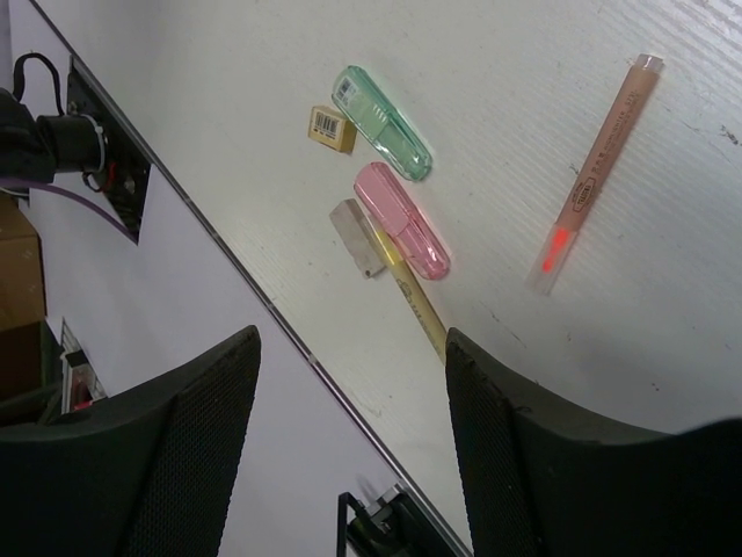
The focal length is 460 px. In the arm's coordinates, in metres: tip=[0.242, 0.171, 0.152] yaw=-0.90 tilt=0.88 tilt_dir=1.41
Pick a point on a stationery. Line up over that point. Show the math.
Stationery: at (400, 236)
Where the gripper would land: (519, 260)
Offset right in the image ≈ -0.075 m
Offset up in the image ≈ 0.007 m
Image right, in the arm's axes = (cos(yaw), sin(yaw)) = (cos(-0.90), sin(-0.90)) = (0.622, -0.783)
Image up, in the arm's axes = (-sin(yaw), cos(yaw)) = (0.783, 0.622)
Move = offset right × image right + offset up × image up = -0.075 × (0.622, -0.783) + 0.007 × (0.783, 0.622) = (-0.041, 0.063) m
Target = tip + move = (0.242, 0.171) + (-0.041, 0.063) = (0.201, 0.234) m
Length of the move = √((-0.041)² + 0.063²) = 0.075 m
Lined up already (within 0.02 m)? 0.075 ≥ 0.02, so no
